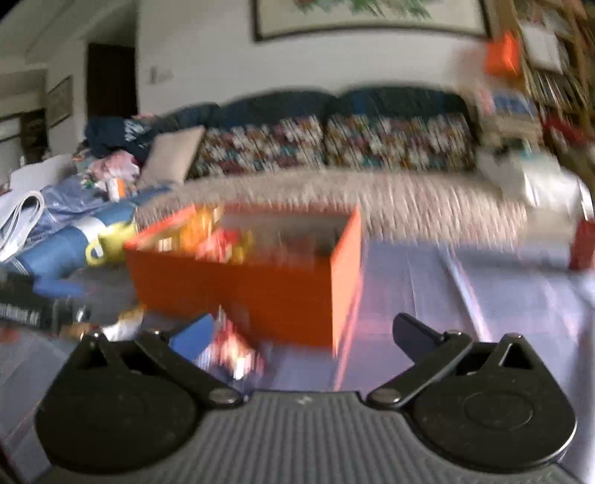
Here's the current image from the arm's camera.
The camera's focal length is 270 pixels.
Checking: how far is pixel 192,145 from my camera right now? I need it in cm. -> 145.8 cm from the camera.
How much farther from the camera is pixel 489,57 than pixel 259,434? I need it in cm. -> 112.6 cm more distance.
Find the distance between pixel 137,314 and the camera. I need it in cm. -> 29.4 cm or so.
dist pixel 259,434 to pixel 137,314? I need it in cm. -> Around 32.6 cm.
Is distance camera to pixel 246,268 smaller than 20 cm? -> No.
